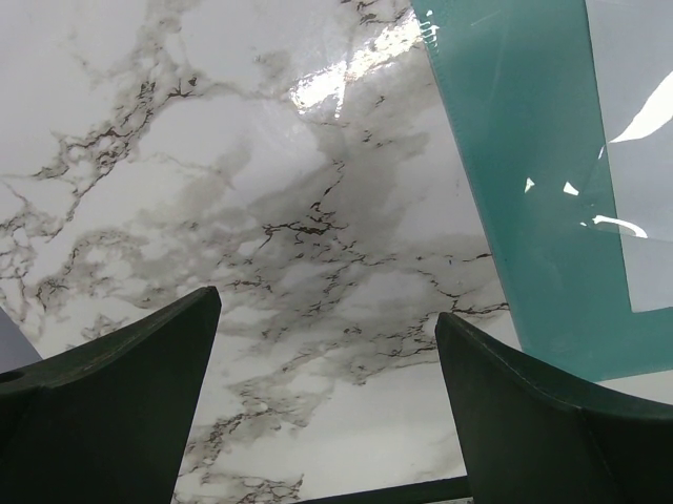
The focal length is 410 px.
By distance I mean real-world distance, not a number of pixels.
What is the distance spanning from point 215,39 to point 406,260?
0.113 m

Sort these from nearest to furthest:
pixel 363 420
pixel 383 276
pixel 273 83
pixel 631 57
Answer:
pixel 631 57 < pixel 273 83 < pixel 383 276 < pixel 363 420

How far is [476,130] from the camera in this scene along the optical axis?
0.478 ft

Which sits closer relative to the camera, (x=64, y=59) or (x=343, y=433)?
(x=64, y=59)

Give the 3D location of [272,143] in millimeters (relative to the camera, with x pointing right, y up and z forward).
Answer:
(-26, 45, 163)

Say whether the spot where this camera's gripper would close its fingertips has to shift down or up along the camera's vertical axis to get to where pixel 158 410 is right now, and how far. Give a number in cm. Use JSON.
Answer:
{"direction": "down", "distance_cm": 2.0}

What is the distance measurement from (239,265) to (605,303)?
0.154 meters

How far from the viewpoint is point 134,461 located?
0.091m

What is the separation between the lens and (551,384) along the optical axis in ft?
0.252

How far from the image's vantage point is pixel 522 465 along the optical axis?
8.0 cm

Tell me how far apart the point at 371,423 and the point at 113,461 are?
0.490 feet

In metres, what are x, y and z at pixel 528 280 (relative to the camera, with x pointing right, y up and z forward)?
(0.075, -0.009, 0.163)

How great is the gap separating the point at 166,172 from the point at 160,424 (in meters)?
0.113

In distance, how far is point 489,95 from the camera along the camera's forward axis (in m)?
0.140

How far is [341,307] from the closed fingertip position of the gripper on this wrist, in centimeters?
3.9

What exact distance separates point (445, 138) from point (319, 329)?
10.2 centimetres

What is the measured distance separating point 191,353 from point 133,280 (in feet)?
0.331

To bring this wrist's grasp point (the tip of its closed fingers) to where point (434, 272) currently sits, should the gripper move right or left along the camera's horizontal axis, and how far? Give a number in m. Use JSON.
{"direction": "right", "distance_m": 0.046}

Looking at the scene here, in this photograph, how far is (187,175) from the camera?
0.177m

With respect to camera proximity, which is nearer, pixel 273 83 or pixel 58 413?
pixel 58 413

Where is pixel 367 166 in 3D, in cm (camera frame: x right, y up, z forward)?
(1.1, 3.5, 15.9)

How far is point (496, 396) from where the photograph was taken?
92 millimetres

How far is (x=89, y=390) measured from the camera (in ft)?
0.248

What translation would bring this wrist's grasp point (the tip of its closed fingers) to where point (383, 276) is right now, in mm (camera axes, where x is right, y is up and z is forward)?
(25, 10, 27)

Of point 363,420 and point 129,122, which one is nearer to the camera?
point 129,122

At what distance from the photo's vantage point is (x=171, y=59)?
159 mm

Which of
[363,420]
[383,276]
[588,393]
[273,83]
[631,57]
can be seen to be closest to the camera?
[588,393]
